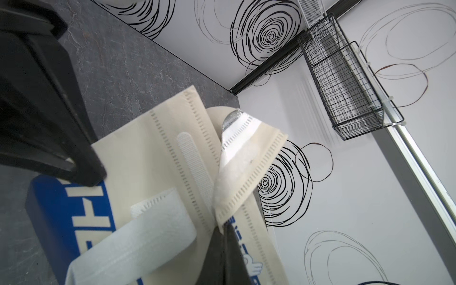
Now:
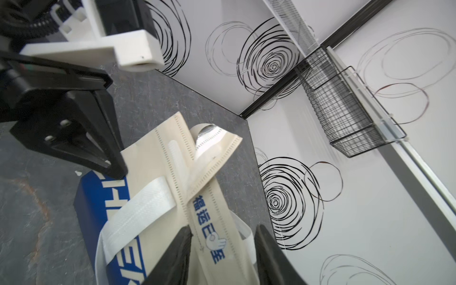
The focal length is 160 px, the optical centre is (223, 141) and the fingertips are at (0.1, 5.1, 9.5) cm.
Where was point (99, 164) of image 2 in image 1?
[55, 166]
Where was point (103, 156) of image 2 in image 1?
[62, 152]
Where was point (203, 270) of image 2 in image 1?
out of view
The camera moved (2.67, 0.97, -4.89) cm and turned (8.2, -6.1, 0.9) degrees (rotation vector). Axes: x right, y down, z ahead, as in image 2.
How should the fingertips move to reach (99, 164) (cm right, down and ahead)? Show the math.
Same point in image 1: (55, 166)
Lens distortion: small
Corrected for the turn = (55, 166) rotated by (-8.2, 6.1, -0.9) degrees = (83, 189)
Parallax in y = 189 - 164 = 25 px
Pixels from centre = 189 - 141 = 48 px
Depth = (focal length * move down - pixels from centre * move ahead) / parallax = (160 * 0.97 - 48 * (-4.89)) / 25 = (155.2 - (-234.72)) / 25 = 389.92 / 25 = 15.6 cm
Right of the camera = (x - centre x) * depth / focal length = (99 - 223) * 15.6 / 160 = -12.1 cm
Down from the camera = (y - centre y) * depth / focal length = (164 - 141) * 15.6 / 160 = 2.2 cm
From the fingertips = (right, down, depth) - fingertips = (-12.1, 2.2, 15.6) - (0.1, 5.1, 9.5) = (-12.2, -2.9, 6.1) cm
If I closed now, would that point be between the fingertips? no
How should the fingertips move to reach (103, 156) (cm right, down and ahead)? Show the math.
Same point in image 1: (62, 152)
Lens distortion: small
Corrected for the turn = (62, 152) rotated by (-8.2, 6.1, -0.9) degrees = (91, 176)
Parallax in y = 176 - 156 = 20 px
Pixels from centre = 176 - 141 = 35 px
Depth = (focal length * move down - pixels from centre * move ahead) / parallax = (160 * 0.97 - 35 * (-4.89)) / 20 = (155.2 - (-171.15)) / 20 = 326.35 / 20 = 16.3 cm
Right of the camera = (x - centre x) * depth / focal length = (103 - 223) * 16.3 / 160 = -12.2 cm
Down from the camera = (y - centre y) * depth / focal length = (156 - 141) * 16.3 / 160 = 1.5 cm
From the fingertips = (right, down, depth) - fingertips = (-12.2, 1.5, 16.3) - (0.1, 5.1, 9.5) = (-12.3, -3.6, 6.8) cm
If I closed now, would that point be between the fingertips? no
